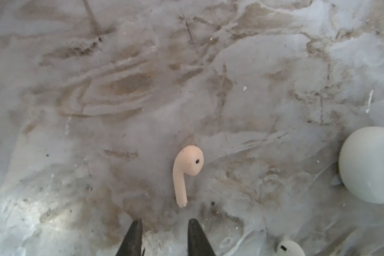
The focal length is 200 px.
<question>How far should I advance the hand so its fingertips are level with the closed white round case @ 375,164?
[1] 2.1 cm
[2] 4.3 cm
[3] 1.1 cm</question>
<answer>2</answer>
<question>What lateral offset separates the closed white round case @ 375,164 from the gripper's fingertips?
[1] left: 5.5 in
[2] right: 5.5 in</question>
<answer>2</answer>
